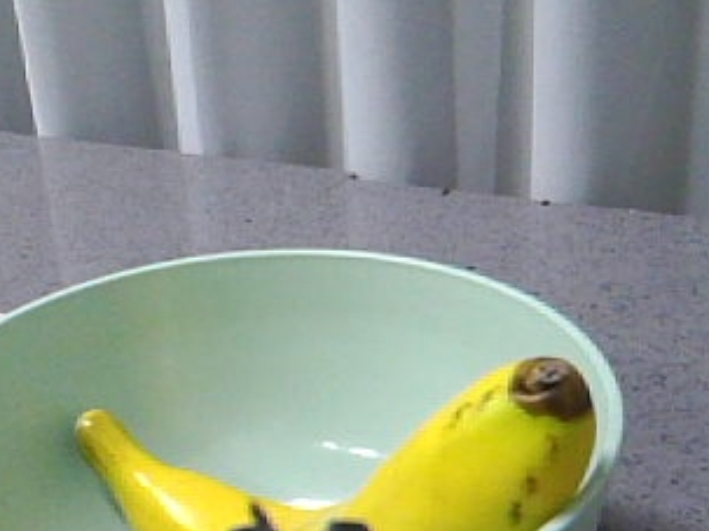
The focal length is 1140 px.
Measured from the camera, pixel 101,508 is 36.0 centimetres away.
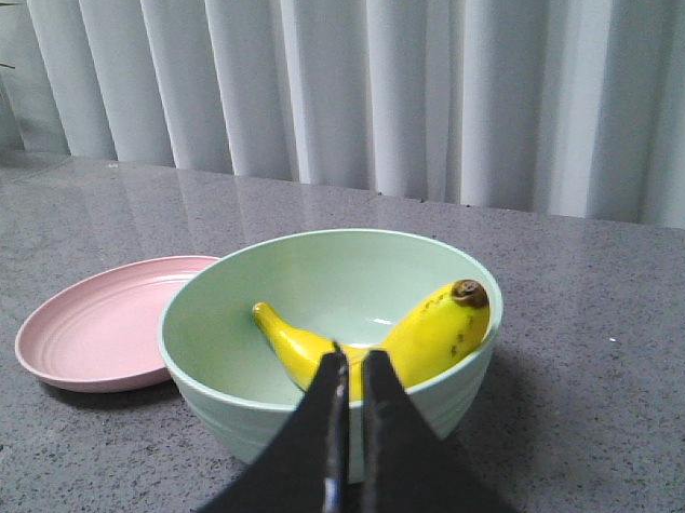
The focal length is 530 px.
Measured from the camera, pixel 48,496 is 31.5 centimetres away.
